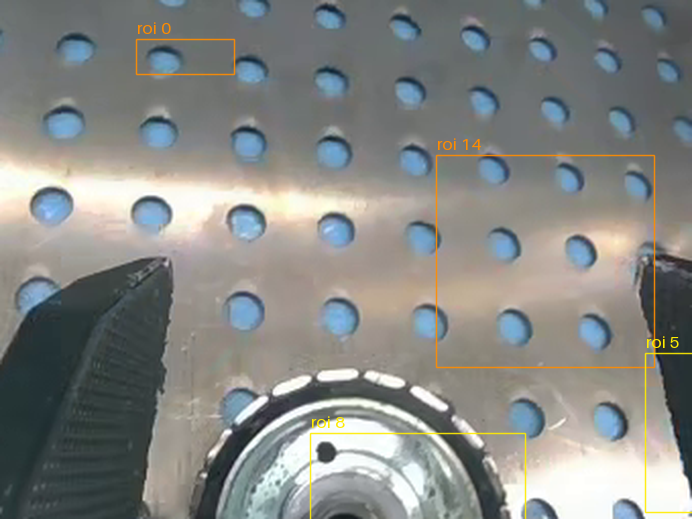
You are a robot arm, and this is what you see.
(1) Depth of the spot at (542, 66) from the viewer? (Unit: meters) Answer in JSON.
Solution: {"result_m": 0.209}
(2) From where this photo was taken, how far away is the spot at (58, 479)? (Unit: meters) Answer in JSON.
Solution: {"result_m": 0.067}
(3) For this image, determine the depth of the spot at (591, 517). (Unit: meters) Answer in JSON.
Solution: {"result_m": 0.165}
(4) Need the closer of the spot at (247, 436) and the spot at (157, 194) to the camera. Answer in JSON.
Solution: {"result": "spot at (247, 436)"}
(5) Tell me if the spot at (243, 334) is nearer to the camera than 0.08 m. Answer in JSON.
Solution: {"result": false}
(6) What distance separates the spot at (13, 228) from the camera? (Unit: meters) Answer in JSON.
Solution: {"result_m": 0.156}
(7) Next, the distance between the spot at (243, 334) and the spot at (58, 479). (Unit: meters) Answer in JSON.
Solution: {"result_m": 0.095}
